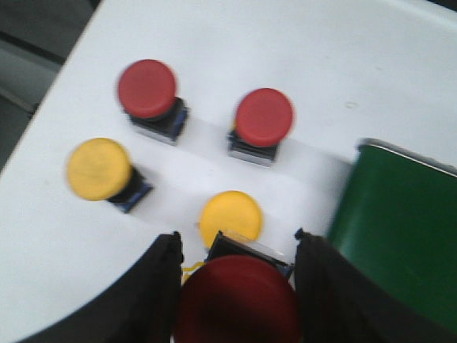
1. From this photo, how wide is the yellow button located at x=99, y=168?
roughly 0.036 m
2. What would you say the width of the red button located at x=146, y=86 is?
Close to 0.035 m.
3. i need the depth for the yellow button located at x=99, y=168
The camera is 0.231 m from the yellow button located at x=99, y=168.
4. Say how far the yellow button located at x=99, y=168 is from the red button located at x=146, y=86.
Estimated: 0.058 m.
